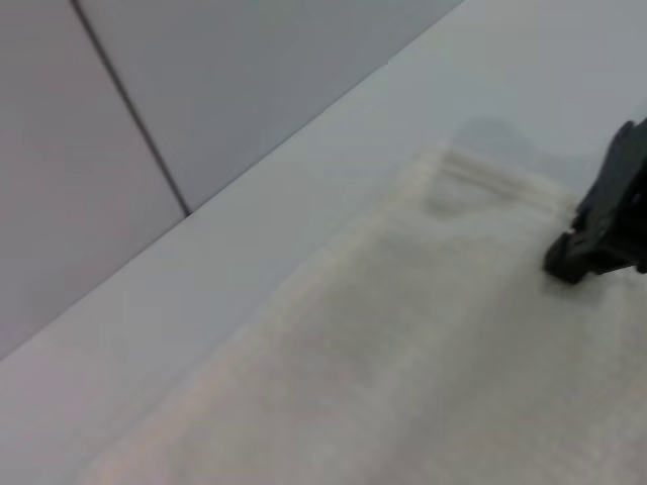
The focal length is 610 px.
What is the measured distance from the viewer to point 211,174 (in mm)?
434

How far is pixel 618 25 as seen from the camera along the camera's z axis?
18.98 inches

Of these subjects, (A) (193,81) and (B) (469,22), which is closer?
(A) (193,81)

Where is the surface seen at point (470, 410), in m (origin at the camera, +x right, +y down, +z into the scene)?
(0.075, 0.081, 0.303)

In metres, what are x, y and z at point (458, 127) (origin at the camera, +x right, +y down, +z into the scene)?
(0.102, -0.085, 0.444)

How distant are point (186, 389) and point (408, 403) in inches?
4.89

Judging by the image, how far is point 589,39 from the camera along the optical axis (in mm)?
478

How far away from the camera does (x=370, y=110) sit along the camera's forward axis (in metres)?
0.480

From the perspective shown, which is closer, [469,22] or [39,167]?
[39,167]

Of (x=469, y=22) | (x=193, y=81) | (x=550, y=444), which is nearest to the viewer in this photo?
(x=550, y=444)

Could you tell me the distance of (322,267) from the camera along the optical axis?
0.384 meters

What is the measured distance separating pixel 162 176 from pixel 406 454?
9.12 inches

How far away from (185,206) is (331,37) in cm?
16.2

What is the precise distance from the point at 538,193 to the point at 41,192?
295 mm

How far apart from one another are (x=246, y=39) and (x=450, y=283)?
7.92 inches

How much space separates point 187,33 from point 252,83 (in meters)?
0.064

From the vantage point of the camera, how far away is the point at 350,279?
0.373 m

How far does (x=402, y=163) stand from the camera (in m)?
0.432

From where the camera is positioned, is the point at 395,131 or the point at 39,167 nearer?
the point at 39,167

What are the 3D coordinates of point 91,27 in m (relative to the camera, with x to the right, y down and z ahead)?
(-0.117, -0.113, 0.323)

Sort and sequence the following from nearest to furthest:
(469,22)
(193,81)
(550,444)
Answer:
(550,444)
(193,81)
(469,22)

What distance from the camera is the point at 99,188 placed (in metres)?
0.376

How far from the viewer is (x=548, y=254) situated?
0.345 metres
